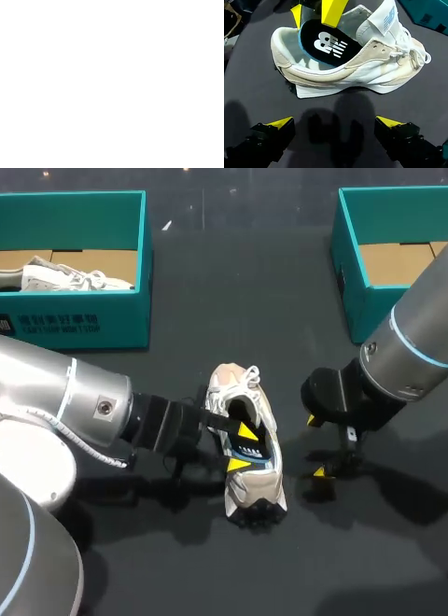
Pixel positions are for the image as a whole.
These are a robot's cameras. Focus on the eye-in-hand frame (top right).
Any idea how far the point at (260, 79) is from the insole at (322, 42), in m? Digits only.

0.182

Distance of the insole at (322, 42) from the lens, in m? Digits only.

0.118

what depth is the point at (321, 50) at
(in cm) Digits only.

11.9

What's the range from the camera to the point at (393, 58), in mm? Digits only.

137

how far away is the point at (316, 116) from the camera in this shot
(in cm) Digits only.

19.1

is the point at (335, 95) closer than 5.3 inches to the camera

no

